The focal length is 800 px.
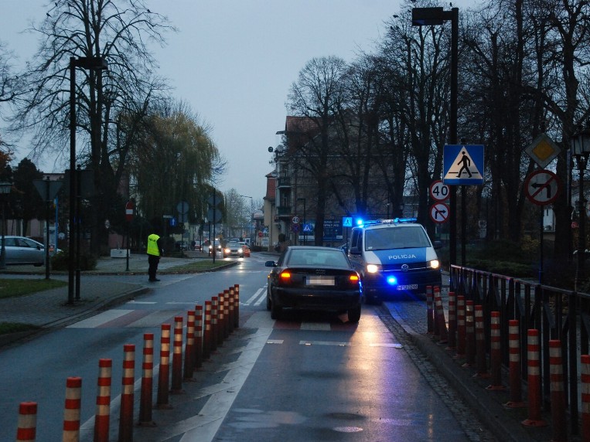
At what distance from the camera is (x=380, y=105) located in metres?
42.1

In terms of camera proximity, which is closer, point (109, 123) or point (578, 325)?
point (578, 325)

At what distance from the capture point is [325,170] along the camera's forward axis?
5729 centimetres

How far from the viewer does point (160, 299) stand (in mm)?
19976

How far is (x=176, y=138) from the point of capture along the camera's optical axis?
58318 millimetres

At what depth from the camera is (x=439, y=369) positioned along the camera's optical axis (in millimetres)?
10090

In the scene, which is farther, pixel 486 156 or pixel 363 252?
pixel 486 156

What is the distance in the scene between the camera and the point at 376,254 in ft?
69.2

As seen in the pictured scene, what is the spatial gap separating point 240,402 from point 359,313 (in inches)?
311

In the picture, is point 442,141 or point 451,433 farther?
point 442,141

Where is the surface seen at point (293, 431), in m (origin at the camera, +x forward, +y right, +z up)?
(6.72, -0.01, -1.77)

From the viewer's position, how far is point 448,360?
10096 mm

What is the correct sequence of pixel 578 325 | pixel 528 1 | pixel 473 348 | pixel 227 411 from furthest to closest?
pixel 528 1
pixel 473 348
pixel 227 411
pixel 578 325

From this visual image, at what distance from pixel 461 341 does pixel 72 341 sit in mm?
5895

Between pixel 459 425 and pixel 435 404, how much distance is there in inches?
35.8

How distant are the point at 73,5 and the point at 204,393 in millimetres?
33941

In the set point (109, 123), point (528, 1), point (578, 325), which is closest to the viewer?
point (578, 325)

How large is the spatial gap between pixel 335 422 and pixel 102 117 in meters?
35.1

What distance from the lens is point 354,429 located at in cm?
687

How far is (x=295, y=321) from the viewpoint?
1563cm

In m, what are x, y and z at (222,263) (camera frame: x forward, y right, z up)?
(42.89, -3.90, -2.26)

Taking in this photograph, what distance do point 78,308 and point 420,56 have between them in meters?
29.9

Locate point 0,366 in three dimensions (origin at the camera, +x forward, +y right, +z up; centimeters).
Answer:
(997, -366, -181)
